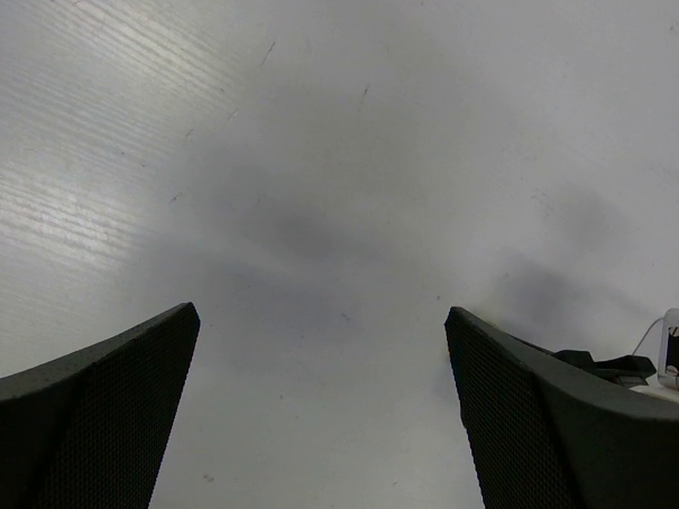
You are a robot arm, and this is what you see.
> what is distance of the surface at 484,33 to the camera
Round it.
12 inches
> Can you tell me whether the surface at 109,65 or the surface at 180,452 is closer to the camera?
the surface at 109,65
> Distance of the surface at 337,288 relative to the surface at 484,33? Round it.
8 inches
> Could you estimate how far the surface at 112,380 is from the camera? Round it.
4 inches
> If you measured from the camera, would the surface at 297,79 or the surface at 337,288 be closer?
the surface at 297,79
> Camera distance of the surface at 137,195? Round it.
10 inches
